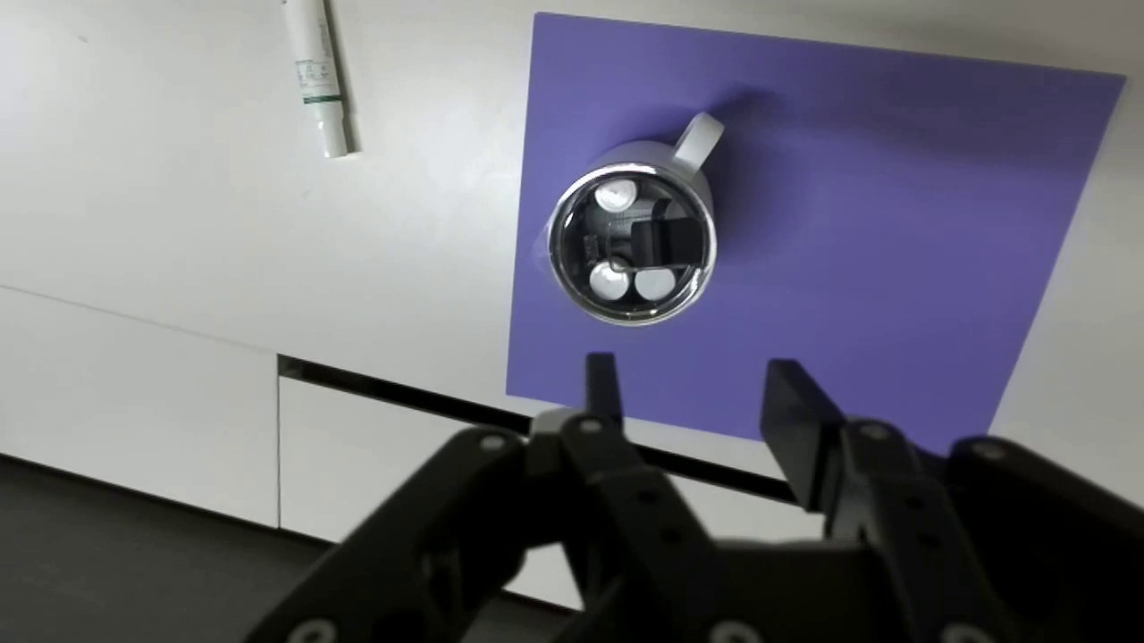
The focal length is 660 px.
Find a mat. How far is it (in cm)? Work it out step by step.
Location: (875, 268)
Endpoints: (519, 211), (1052, 269)
Span in pixels = √((1052 − 519)² + (269 − 211)²) = 536 px
Real span ≈ 32.8 cm
Distance = focal length × real span ÷ span in pixels = 660 × 32.8 ÷ 536 = 40.4 cm
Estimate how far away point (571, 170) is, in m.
0.420
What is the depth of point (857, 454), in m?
0.118
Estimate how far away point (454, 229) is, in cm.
45.1
